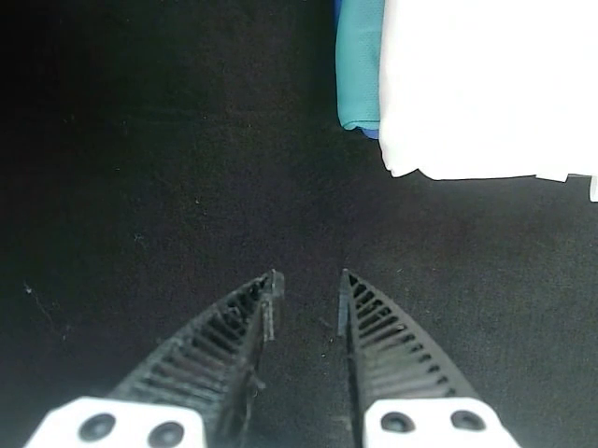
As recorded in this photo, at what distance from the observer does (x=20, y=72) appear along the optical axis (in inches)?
9.47

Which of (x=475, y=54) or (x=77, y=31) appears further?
(x=77, y=31)

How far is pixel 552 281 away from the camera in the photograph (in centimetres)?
25.2

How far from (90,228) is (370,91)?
176mm

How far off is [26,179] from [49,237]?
36mm

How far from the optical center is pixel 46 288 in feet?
0.835

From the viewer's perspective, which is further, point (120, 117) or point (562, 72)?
point (120, 117)

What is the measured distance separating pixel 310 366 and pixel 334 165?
122mm

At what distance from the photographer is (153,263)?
0.832 ft

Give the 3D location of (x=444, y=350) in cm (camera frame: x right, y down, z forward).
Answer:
(9.1, 8.0, 25.7)

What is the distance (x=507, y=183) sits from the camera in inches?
9.71

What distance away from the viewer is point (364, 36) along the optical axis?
0.205 m

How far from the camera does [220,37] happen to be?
0.238 metres

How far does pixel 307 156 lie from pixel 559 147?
0.123 metres

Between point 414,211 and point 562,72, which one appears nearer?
point 562,72

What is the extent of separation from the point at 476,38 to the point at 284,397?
0.217 m

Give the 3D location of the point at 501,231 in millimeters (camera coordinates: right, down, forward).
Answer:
(121, 8, 250)

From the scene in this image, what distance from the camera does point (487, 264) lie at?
9.91 inches

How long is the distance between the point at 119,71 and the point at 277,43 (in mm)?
91

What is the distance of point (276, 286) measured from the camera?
128 mm

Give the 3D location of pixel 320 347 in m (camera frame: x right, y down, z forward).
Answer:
(0.016, 0.079, 0.258)
